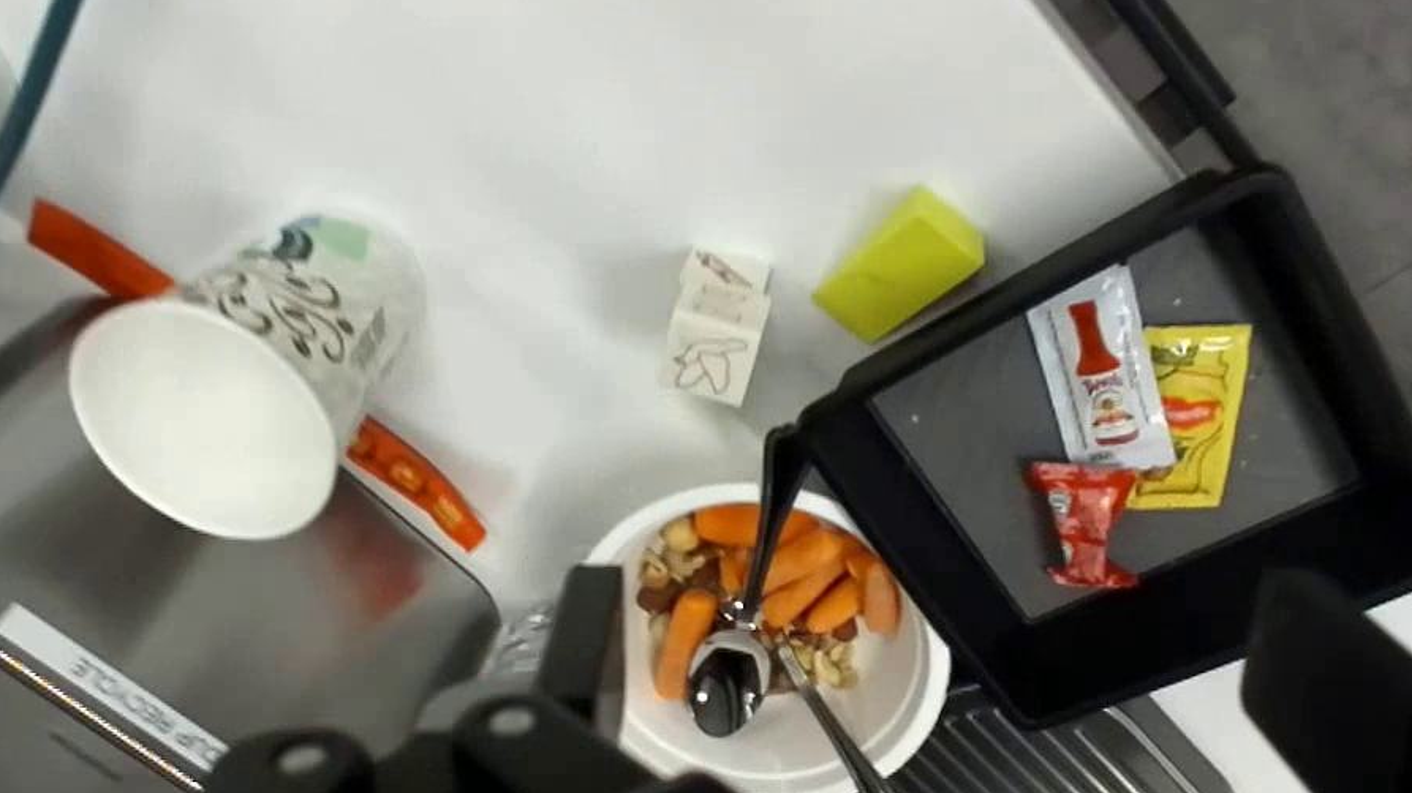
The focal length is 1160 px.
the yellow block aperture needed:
0.034 m
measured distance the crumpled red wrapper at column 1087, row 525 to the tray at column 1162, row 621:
0.052 m
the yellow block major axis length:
0.060 m
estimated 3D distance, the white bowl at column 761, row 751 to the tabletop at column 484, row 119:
0.284 m
